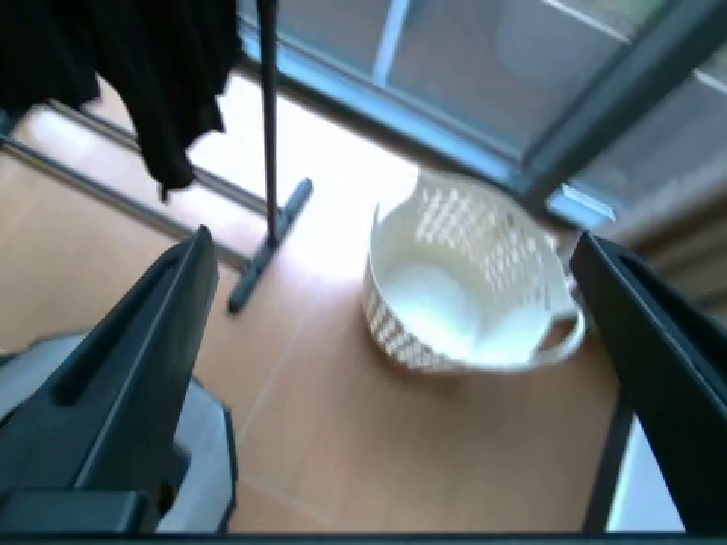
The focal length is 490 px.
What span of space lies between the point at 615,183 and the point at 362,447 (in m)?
0.89

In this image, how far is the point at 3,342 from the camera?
1.07 m

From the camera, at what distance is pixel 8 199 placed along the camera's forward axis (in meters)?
1.17

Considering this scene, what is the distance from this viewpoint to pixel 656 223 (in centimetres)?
96.9

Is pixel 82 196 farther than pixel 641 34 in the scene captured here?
Yes

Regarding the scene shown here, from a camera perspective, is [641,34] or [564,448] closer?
[641,34]

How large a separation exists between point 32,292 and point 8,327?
9.1 cm

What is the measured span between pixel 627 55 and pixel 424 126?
0.56 m

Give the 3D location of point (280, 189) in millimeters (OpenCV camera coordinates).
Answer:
(-218, -219, 1300)

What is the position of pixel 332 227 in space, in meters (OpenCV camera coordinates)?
(-0.081, -0.118, 1.292)

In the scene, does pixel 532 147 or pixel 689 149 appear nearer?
pixel 689 149

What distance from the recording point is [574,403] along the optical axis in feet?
4.21

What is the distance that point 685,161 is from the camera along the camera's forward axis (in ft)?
3.43

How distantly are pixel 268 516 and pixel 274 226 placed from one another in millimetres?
645

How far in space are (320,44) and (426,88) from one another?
0.33 metres

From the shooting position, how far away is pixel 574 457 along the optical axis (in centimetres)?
124.1

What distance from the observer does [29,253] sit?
1147mm

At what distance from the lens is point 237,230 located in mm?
1247

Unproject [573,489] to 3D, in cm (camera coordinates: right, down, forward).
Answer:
(52.5, 54.3, 121.7)

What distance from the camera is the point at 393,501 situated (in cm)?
113.2

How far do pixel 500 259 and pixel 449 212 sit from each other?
0.17 metres
